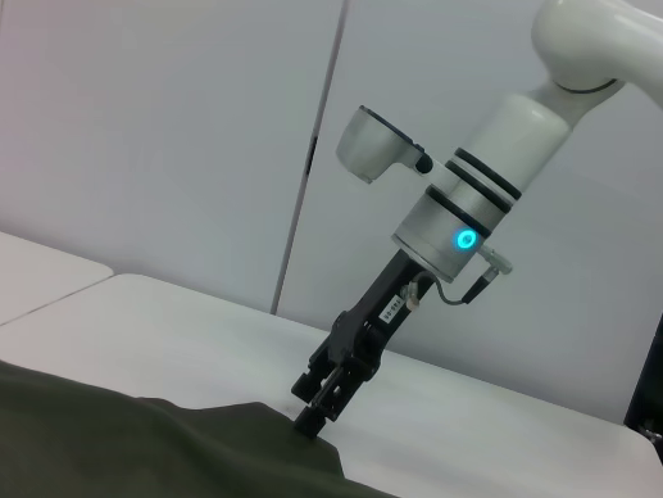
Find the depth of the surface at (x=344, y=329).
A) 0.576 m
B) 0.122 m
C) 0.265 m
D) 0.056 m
A
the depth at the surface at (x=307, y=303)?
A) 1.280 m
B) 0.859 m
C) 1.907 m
B
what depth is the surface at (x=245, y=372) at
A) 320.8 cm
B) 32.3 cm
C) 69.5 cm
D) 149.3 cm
C
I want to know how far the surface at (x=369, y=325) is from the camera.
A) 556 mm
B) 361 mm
A
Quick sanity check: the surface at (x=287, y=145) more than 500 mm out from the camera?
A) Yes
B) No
A
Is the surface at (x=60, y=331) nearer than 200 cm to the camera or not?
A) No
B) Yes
B
